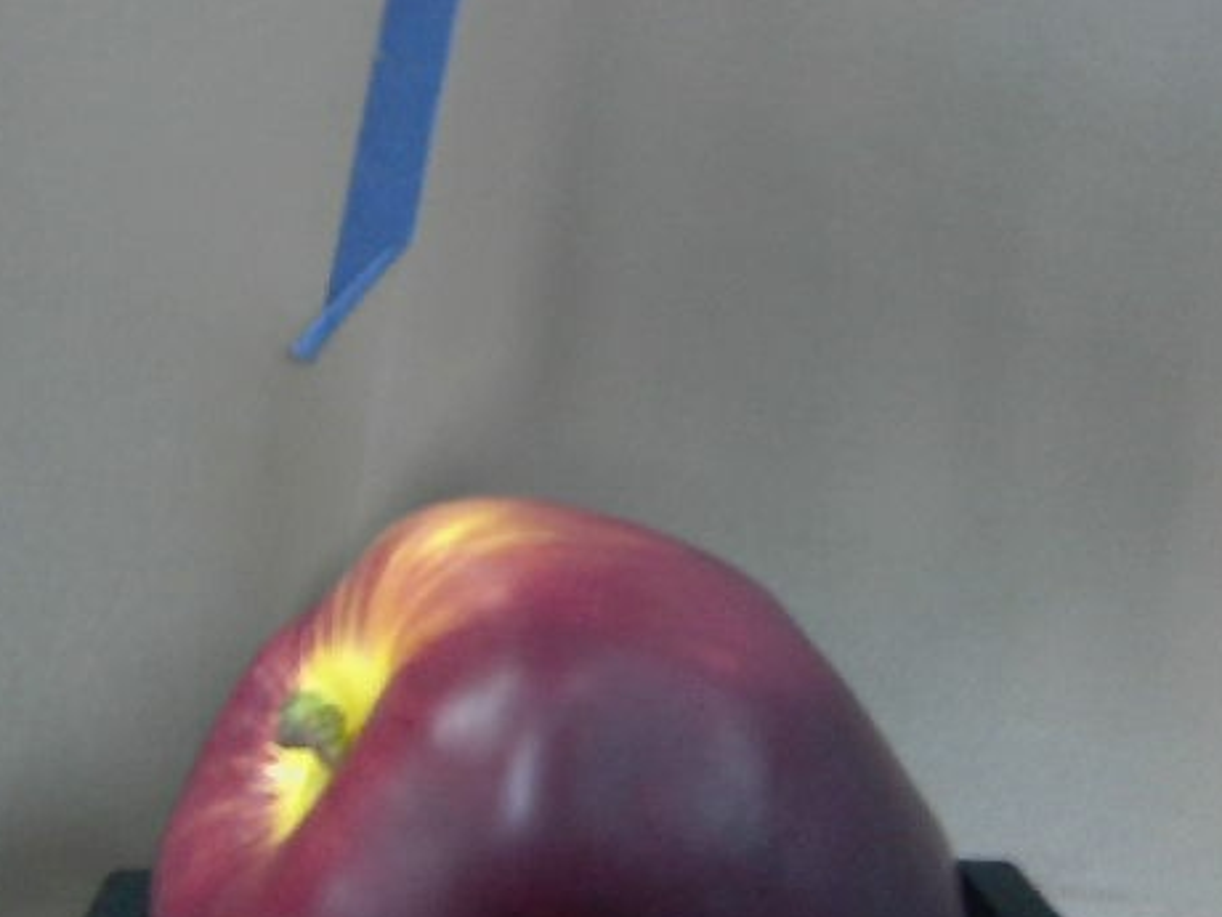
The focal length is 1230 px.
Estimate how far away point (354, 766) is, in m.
0.123
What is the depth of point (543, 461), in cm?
16.9
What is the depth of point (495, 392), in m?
0.167
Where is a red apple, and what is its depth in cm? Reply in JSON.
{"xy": [540, 814], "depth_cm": 11.3}
